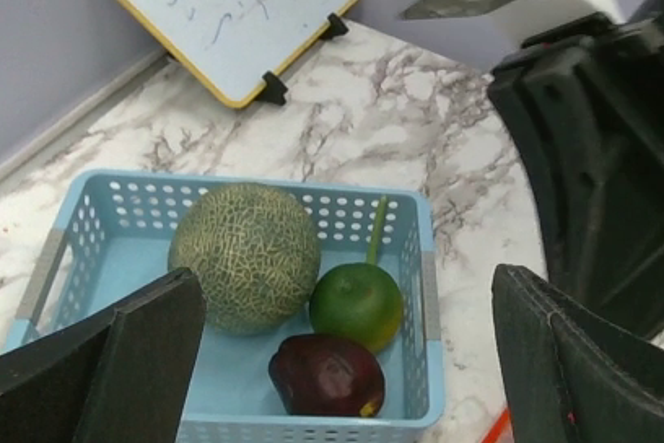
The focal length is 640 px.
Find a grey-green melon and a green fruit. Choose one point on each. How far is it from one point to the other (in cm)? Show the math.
Grey-green melon: pixel (246, 236), depth ≈ 45.9 cm
Green fruit: pixel (358, 302), depth ≈ 50.2 cm
Gap in the image plane ≈ 9.6 cm
Depth gap = 50.2 - 45.9 = 4.3 cm
Total distance = sqrt(gap in the image plane^2 + depth gap^2) = sqrt(9.6^2 + 4.3^2) = 10.5 cm
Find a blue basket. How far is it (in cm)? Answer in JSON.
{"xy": [108, 240], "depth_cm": 57.4}
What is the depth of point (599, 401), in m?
0.081
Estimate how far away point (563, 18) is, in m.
0.228
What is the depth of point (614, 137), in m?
0.219
